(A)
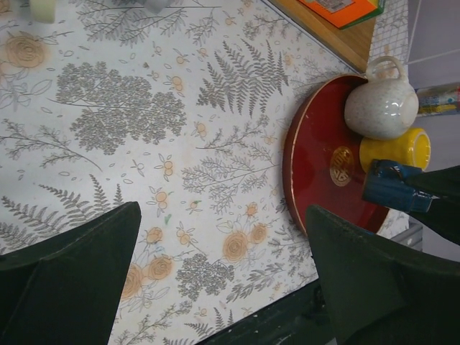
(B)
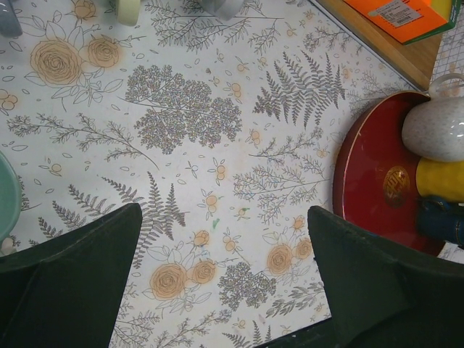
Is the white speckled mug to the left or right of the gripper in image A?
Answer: Right
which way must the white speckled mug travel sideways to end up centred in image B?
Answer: Left
